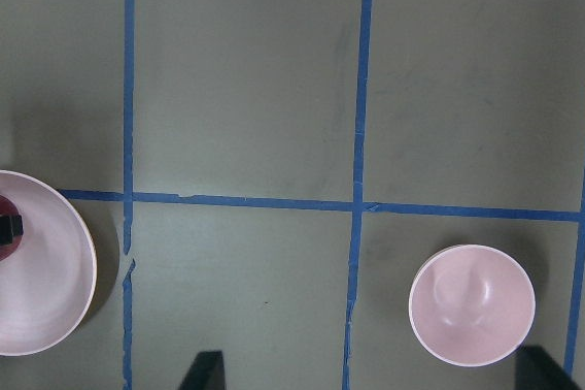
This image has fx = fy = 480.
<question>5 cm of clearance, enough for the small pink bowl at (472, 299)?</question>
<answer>No.</answer>
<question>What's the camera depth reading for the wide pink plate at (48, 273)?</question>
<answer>Close to 51.8 cm.</answer>
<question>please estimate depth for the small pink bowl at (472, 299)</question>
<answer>Roughly 50.9 cm from the viewpoint.</answer>
